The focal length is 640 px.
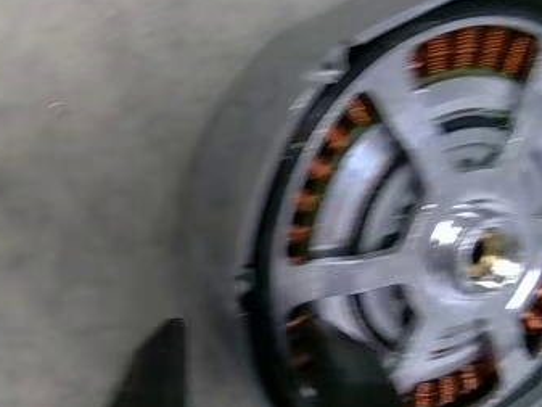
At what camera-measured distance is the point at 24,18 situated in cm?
8.9

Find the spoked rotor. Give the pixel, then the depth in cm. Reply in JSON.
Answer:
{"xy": [457, 242], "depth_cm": 11.4}

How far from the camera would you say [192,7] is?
103 millimetres

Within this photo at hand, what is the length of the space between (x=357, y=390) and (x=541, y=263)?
0.205 feet

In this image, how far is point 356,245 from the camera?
0.11 metres

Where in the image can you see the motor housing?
(232, 171)

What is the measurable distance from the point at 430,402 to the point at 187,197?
62mm

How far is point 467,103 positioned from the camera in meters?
0.11

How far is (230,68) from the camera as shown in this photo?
108 mm

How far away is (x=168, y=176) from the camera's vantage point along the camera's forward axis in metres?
0.11

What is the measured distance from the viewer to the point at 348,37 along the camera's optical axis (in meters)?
0.10

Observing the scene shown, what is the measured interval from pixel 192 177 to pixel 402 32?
0.130ft

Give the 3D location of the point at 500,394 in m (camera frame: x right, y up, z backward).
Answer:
(0.046, -0.039, -0.133)

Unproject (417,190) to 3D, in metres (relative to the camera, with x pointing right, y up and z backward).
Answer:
(0.024, 0.002, -0.109)

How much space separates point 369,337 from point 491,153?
0.04 meters

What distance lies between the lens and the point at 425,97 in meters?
0.11
